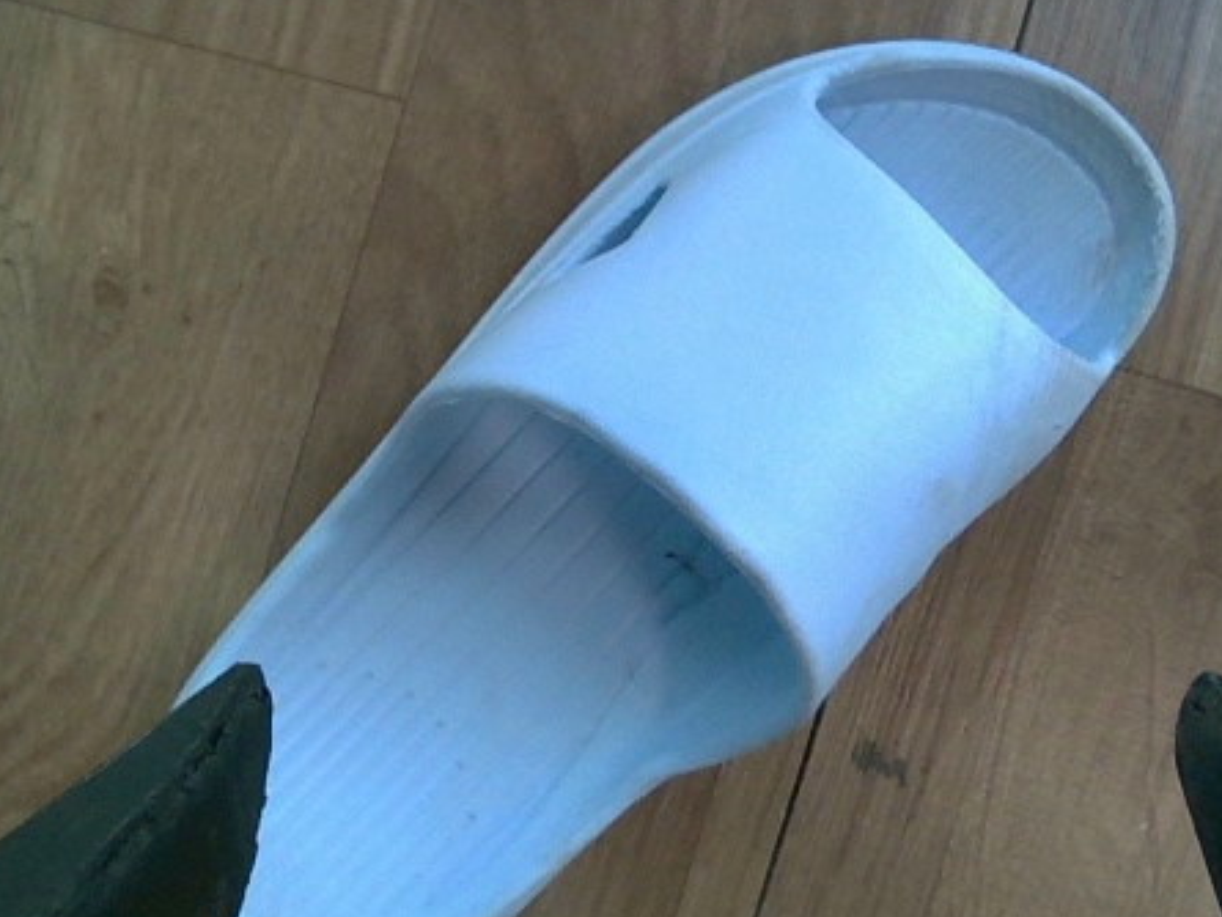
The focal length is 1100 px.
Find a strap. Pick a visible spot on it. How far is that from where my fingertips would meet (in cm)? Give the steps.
Where the fingertips would meet: pixel (721, 703), depth ≈ 10.0 cm
Strap: pixel (773, 336), depth ≈ 18.6 cm
Forward = object depth - fingertip depth = 18.6 - 10.0 = 8.6 cm
Right of the fingertips ≈ 1.6 cm
Down from the fingertips ≈ -4.3 cm
Distance = √(forward² + right² + down²) = √(8.6² + 1.6² + (-4.3)²) = 9.7 cm
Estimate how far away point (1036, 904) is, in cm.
24.3
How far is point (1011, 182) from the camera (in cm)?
22.3
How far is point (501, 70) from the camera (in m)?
0.238
